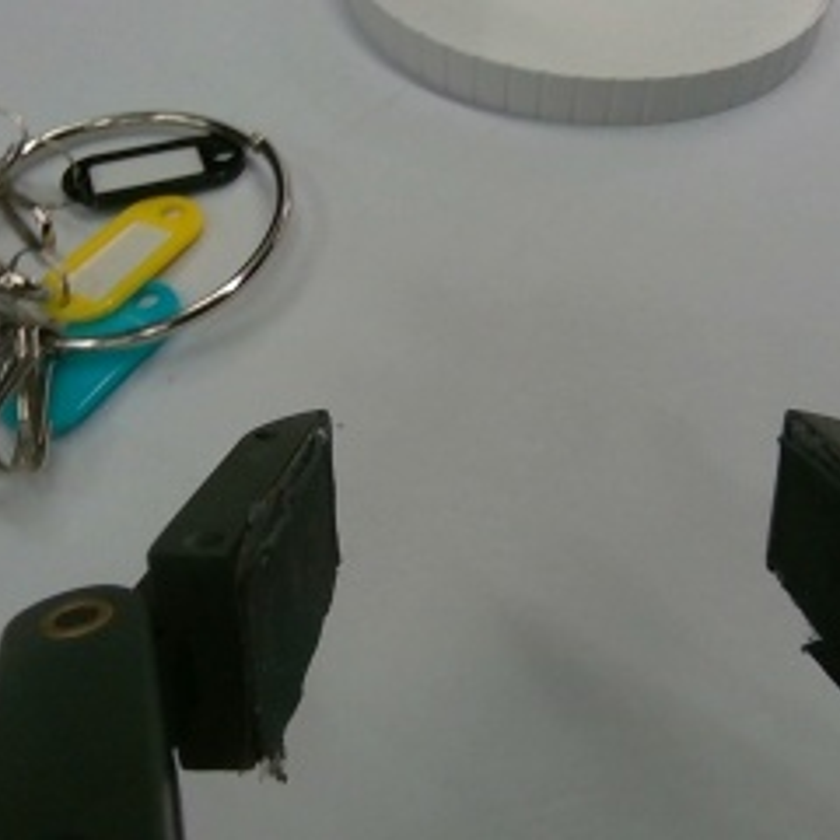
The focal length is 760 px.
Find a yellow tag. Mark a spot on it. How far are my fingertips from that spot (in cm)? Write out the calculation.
Where the fingertips would meet: at (548, 463), depth ≈ 11.2 cm
Yellow tag: at (141, 239), depth ≈ 19.1 cm
Ahead = object depth - fingertip depth = 19.1 - 11.2 = 7.9 cm
Right of the fingertips ≈ -9.6 cm
Down from the fingertips ≈ -5.2 cm
Distance = sqrt(ahead^2 + right^2 + down^2) = sqrt(7.9^2 + (-9.6)^2 + (-5.2)^2) = 13.5 cm
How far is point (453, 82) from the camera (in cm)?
23.0
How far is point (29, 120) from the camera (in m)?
0.220
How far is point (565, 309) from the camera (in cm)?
19.0
